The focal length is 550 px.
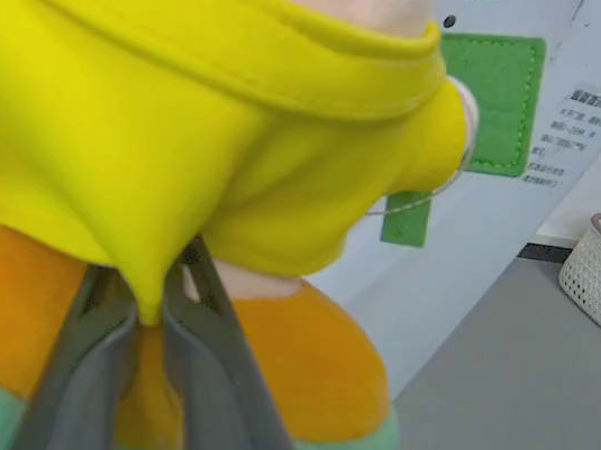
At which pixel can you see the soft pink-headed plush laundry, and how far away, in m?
(169, 71), 0.080 m

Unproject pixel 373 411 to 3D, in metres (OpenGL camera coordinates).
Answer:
(0.015, -0.041, -0.130)

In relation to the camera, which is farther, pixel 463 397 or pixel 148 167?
pixel 463 397

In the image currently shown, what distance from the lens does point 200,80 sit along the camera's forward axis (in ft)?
0.267

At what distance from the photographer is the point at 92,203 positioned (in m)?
0.083

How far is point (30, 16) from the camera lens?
0.247 ft

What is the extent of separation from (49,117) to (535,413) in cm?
95.8

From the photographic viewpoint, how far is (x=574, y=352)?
109.2cm

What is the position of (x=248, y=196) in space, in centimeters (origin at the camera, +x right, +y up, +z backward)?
(-1.0, 0.5, -10.1)

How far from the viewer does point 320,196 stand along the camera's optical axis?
109mm

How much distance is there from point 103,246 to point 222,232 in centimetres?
2.6

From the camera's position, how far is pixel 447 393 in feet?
2.821

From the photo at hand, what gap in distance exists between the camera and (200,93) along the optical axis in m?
0.082

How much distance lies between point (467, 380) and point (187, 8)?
90.1cm

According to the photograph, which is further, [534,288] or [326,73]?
[534,288]

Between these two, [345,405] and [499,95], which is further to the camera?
[499,95]

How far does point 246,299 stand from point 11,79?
65mm

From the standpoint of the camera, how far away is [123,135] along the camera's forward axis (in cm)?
8.1
